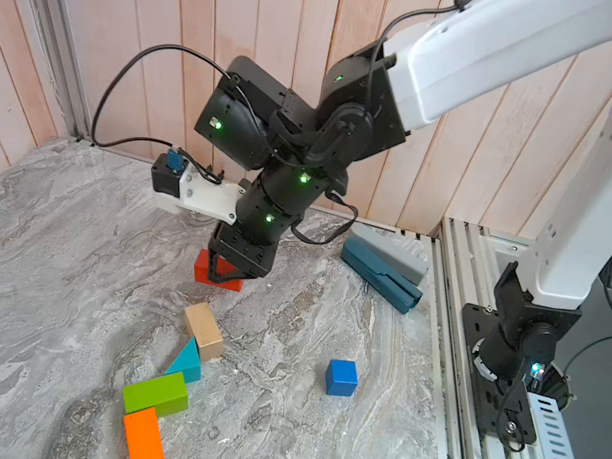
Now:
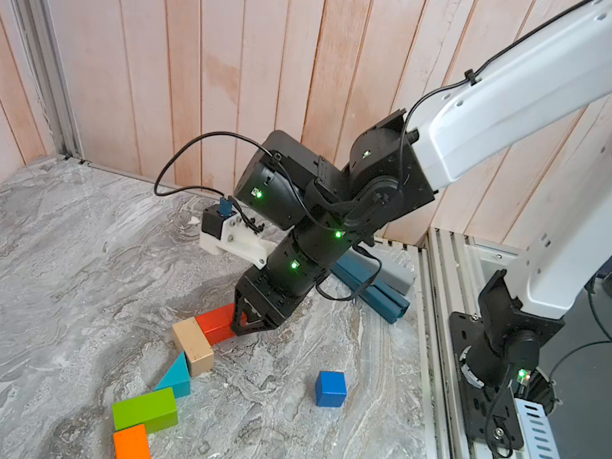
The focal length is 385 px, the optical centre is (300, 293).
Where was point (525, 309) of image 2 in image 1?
[537, 301]
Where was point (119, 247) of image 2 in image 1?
[130, 231]
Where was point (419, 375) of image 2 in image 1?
[430, 366]
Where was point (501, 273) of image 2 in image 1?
[514, 265]
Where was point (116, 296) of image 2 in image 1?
[127, 280]
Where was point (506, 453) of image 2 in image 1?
[518, 447]
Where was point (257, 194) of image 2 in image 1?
moved
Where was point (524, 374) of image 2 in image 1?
[537, 368]
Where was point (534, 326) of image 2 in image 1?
[549, 318]
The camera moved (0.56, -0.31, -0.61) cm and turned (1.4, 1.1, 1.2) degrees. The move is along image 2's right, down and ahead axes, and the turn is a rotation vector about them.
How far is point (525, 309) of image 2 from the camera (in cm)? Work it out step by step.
Same point in image 1: (537, 301)
Lens distortion: small
Without the rotation = (537, 301) rotated by (-1.4, -1.1, -1.2) degrees = (527, 305)
Shift in y = 305 - 309 = -4 px, too small to triangulate
Depth by eye ~ 42.8 cm
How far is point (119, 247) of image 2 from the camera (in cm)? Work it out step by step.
Same point in image 1: (130, 231)
Lens distortion: small
Without the rotation = (130, 231) rotated by (-1.4, -1.1, -1.2) degrees = (121, 244)
Shift in y = 244 - 247 = -3 px, too small to triangulate
Depth by eye ~ 57.8 cm
